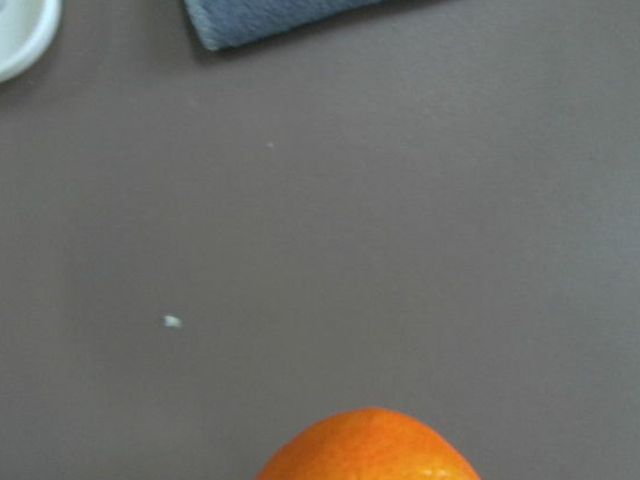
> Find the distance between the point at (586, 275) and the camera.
20.1 centimeters
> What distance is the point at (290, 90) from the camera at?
21.9 centimeters
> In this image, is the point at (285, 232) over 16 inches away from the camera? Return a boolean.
false
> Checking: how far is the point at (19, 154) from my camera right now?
22.3 centimeters
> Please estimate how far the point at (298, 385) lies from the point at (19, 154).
15.1 centimeters
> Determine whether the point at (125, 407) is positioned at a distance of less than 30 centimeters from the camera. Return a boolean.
true
